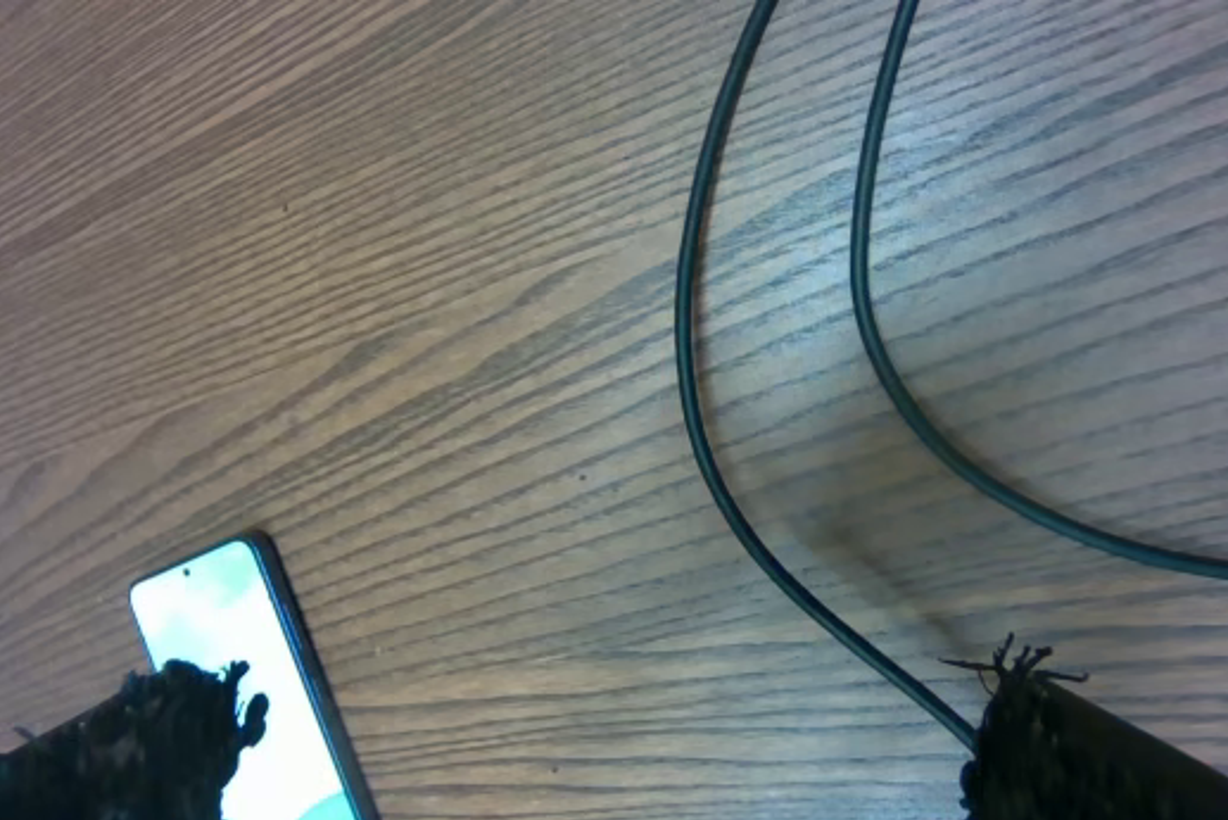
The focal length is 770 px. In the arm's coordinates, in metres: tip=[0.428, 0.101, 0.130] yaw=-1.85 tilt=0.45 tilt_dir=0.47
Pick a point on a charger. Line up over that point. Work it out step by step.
Charger: at (687, 295)
Where the gripper would land: (766, 497)
Gap right in the image ≈ -0.024 m
Gap up in the image ≈ 0.059 m
Image right, in the arm's axes = (cos(yaw), sin(yaw)) = (cos(-1.85), sin(-1.85)) = (-0.276, -0.961)
Image up, in the arm's axes = (-sin(yaw), cos(yaw)) = (0.961, -0.276)
Move = gap right * image right + gap up * image up = -0.024 * (-0.276, -0.961) + 0.059 * (0.961, -0.276) = (0.063, 0.007) m
Target = tip + move = (0.428, 0.101) + (0.063, 0.007) = (0.491, 0.108) m
Distance to move = sqrt(0.063^2 + 0.007^2) = 0.063 m
Already lined up (within 0.02 m)? 0.063 >= 0.02, so no
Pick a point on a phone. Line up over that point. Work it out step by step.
Phone: at (290, 738)
Where the gripper would land: (766, 497)
Gap right in the image ≈ -0.171 m
Gap up in the image ≈ -0.102 m
Image right, in the arm's axes = (cos(yaw), sin(yaw)) = (cos(-1.85), sin(-1.85)) = (-0.276, -0.961)
Image up, in the arm's axes = (-sin(yaw), cos(yaw)) = (0.961, -0.276)
Move = gap right * image right + gap up * image up = -0.171 * (-0.276, -0.961) + (-0.102) * (0.961, -0.276) = (-0.051, 0.192) m
Target = tip + move = (0.428, 0.101) + (-0.051, 0.192) = (0.377, 0.293) m
Distance to move = sqrt((-0.051)^2 + 0.192^2) = 0.199 m
Already lined up (within 0.02 m)? 0.199 >= 0.02, so no
